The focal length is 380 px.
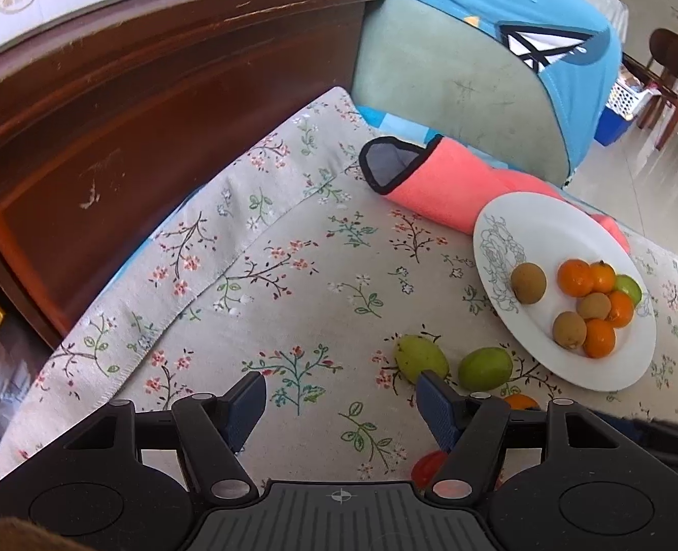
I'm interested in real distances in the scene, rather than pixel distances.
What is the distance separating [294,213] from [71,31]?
223 millimetres

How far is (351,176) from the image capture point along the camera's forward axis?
36.0cm

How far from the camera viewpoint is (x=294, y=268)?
270 millimetres

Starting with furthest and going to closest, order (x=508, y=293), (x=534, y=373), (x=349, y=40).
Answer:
(x=349, y=40), (x=508, y=293), (x=534, y=373)

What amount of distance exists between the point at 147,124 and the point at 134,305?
11.2cm

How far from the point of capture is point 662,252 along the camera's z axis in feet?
1.222

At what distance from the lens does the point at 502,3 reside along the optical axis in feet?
1.022

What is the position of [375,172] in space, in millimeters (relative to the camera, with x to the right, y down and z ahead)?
(35, -100, 358)

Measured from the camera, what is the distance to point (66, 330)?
0.208m

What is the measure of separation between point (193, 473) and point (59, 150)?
17.8 centimetres

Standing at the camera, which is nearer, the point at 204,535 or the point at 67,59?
the point at 204,535

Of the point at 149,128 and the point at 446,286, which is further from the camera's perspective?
the point at 446,286

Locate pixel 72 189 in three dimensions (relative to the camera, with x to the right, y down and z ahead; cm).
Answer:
(-14.9, -4.9, 17.1)

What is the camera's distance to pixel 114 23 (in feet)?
0.422

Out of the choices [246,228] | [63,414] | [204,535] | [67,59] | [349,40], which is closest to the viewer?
[204,535]

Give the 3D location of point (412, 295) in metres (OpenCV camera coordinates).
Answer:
(0.052, 0.014, 0.267)

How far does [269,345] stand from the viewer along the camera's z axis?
230 millimetres

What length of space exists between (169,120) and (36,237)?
11.2 centimetres

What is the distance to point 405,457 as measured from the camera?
194 mm

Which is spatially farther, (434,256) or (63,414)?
(434,256)

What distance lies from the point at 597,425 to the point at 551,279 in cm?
25.2

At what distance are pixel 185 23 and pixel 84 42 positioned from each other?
66mm

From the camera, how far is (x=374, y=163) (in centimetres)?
36.7
